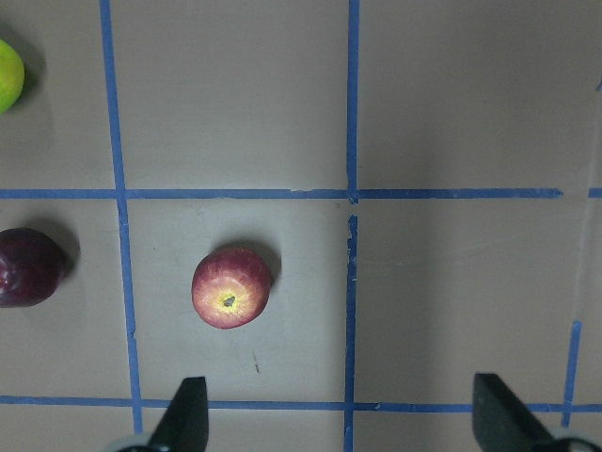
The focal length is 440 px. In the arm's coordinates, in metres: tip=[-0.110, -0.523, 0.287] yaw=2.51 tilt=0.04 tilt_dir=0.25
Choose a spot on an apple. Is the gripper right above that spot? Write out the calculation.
Apple: pixel (232, 278)
Where the gripper would land: (324, 242)
Error right in the picture ≈ -0.085 m
Error up in the picture ≈ -0.021 m
Picture right, in the arm's axes = (cos(yaw), sin(yaw)) = (cos(2.51), sin(2.51)) = (-0.807, 0.590)
Picture up, in the arm's axes = (-sin(yaw), cos(yaw)) = (-0.590, -0.807)
Move = error right * picture right + error up * picture up = -0.085 * (-0.807, 0.590) + (-0.021) * (-0.590, -0.807) = (0.081, -0.033) m
New position = tip + move = (-0.110, -0.523) + (0.081, -0.033) = (-0.029, -0.556) m
Length of the move = sqrt(0.081^2 + (-0.033)^2) = 0.087 m
Lined up (within 0.02 m)? 0.087 >= 0.02, so no
